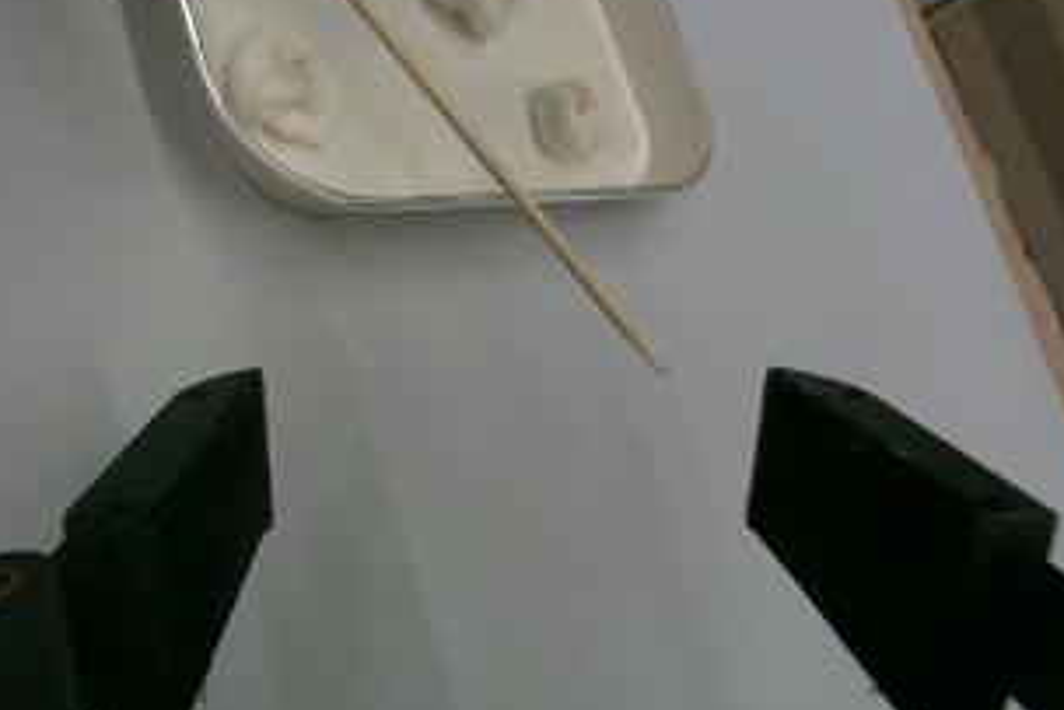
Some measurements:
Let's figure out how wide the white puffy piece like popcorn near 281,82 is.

Roughly 2.2 cm.

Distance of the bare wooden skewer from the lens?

17.0 cm or so.

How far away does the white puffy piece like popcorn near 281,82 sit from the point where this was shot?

Maybe 15.2 cm.

